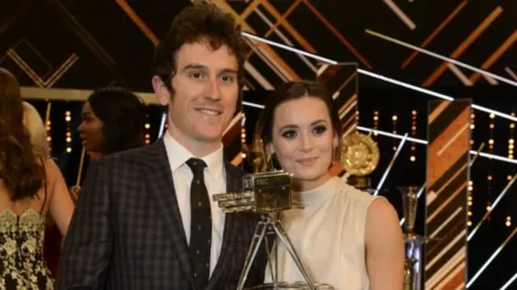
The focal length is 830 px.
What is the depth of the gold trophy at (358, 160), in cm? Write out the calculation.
Edge pixels: (363, 133), (358, 188)
True size: about 28.0 cm
Size in the image = sqrt((363 - 358)^2 + (188 - 133)^2) = 55 px
Depth = focal length * true size / size in the image = 830 * 28.0 / 55 = 422.5 cm
